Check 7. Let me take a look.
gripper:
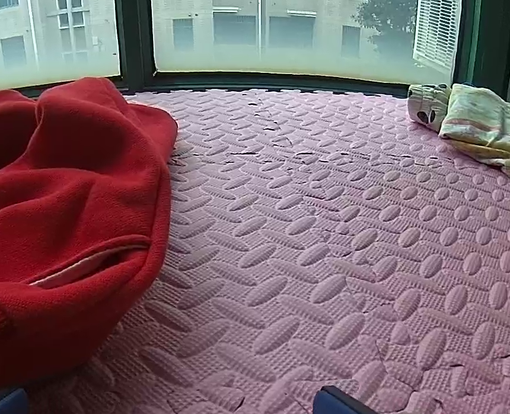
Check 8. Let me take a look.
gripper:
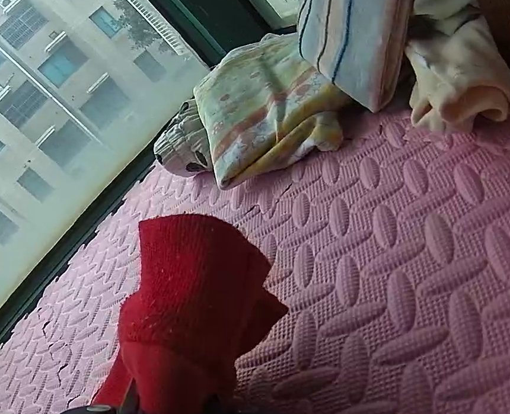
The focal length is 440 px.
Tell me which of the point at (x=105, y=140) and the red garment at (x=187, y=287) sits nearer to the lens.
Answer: red garment at (x=187, y=287)
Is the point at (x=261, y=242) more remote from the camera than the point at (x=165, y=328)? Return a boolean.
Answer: true
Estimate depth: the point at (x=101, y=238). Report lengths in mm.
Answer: 506
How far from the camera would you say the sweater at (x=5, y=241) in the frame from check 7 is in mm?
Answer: 201
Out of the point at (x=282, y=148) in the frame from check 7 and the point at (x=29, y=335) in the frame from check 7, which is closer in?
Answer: point at (x=29, y=335) in the frame from check 7
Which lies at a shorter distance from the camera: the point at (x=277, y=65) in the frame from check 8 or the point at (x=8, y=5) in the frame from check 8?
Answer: point at (x=277, y=65) in the frame from check 8
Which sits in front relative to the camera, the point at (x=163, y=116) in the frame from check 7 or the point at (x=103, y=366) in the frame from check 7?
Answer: point at (x=103, y=366) in the frame from check 7
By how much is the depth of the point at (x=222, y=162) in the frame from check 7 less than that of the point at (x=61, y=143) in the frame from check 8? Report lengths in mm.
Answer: 140
